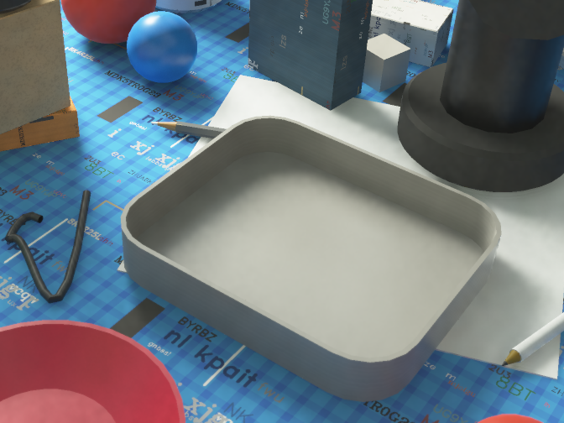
viewer distance to the point at column 21, row 312 (centimeters) ... 55.6
lens-to-tray at column 312, row 253 distance (centimeters) ... 60.5
the block at column 385, row 63 depth value (centimeters) ... 75.2
the ball at column 162, row 47 or the point at column 392, row 401 nearer camera ... point at column 392, row 401
camera depth of the point at column 417, row 197 (centimeters) ... 63.6
camera-to-point at column 262, row 154 distance (centimeters) ... 68.6
estimated depth of the point at column 116, row 192 (centimeters) ... 64.9
